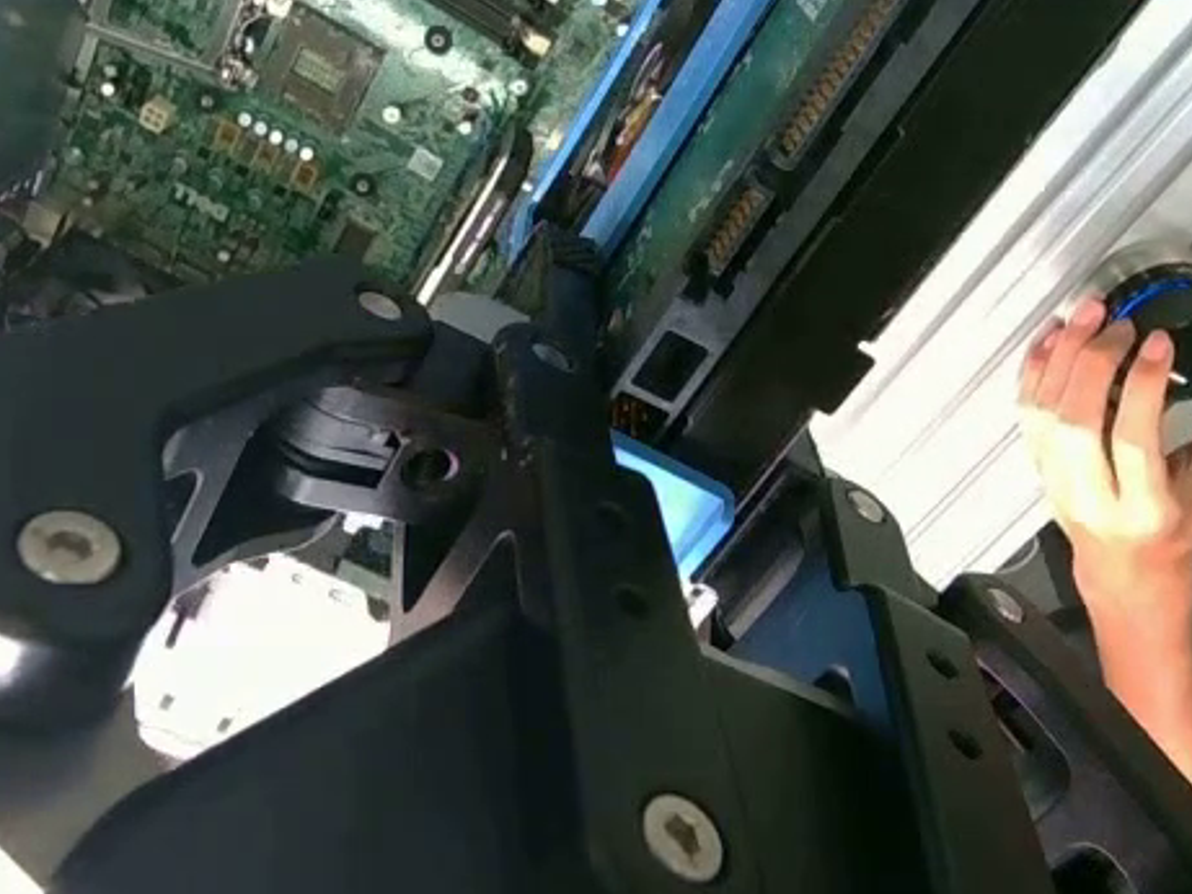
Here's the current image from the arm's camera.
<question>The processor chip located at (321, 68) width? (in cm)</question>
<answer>4 cm.</answer>
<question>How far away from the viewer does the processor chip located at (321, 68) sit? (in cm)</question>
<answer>43 cm.</answer>
